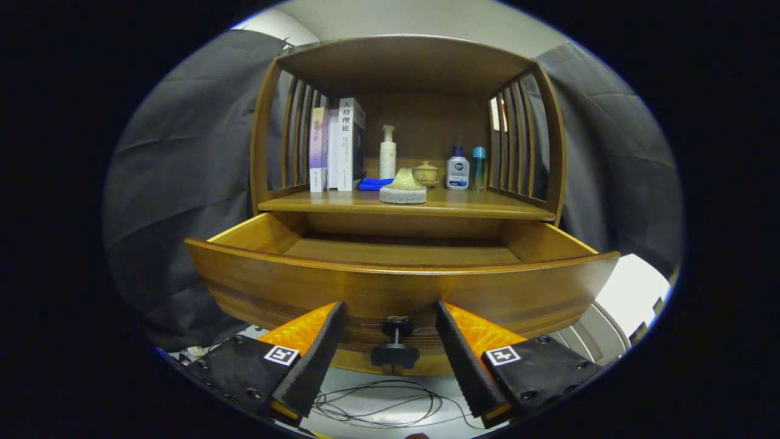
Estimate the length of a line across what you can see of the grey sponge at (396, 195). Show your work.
True size ≈ 6.9 cm
Edge pixels: (379, 195), (425, 195)
Size in the image = 425 - 379 = 46 px
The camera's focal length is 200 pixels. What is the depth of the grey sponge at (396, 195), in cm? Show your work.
Depth = focal length × true size / size in the image = 200 × 6.9 / 46 = 30.0 cm
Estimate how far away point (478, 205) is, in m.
0.300
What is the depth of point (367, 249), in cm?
39.2
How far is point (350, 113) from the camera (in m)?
0.382
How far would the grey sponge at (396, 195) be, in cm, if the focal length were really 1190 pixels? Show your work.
Depth = focal length × true size / size in the image = 1190 × 6.9 / 46 = 178.5 cm
